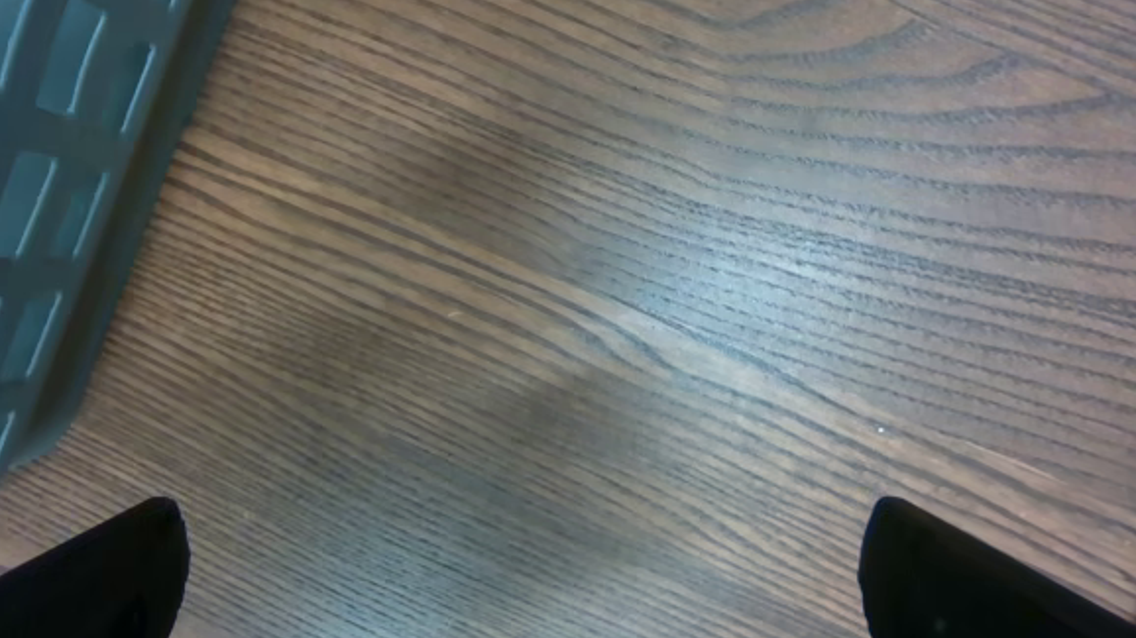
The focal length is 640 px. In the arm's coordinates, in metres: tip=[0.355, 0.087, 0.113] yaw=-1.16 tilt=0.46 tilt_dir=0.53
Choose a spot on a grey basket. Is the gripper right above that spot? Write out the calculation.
Grey basket: pixel (50, 44)
Spot straight below the gripper: (532, 408)
Offset right in the image ≈ -0.103 m
Offset up in the image ≈ 0.090 m
Image right, in the arm's axes = (cos(yaw), sin(yaw)) = (cos(-1.16), sin(-1.16)) = (0.399, -0.917)
Image up, in the arm's axes = (-sin(yaw), cos(yaw)) = (0.917, 0.399)
Move = offset right * image right + offset up * image up = -0.103 * (0.399, -0.917) + 0.090 * (0.917, 0.399) = (0.041, 0.130) m
Target = tip + move = (0.355, 0.087) + (0.041, 0.130) = (0.396, 0.217) m
Distance to move = sqrt(0.041^2 + 0.130^2) = 0.136 m
Lined up (within 0.02 m)? 0.136 >= 0.02, so no
